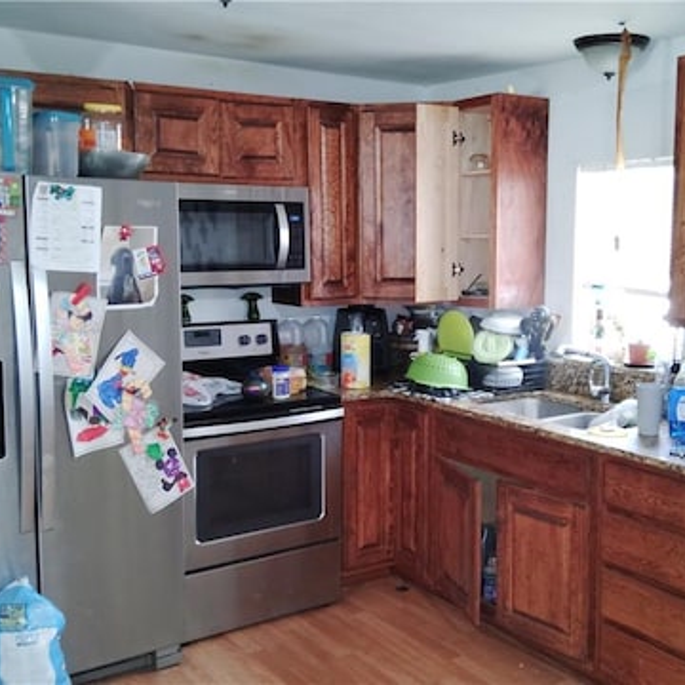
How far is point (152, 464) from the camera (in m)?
3.080
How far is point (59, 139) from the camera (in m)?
2.883
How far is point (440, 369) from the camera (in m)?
3.676
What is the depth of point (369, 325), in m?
4.148
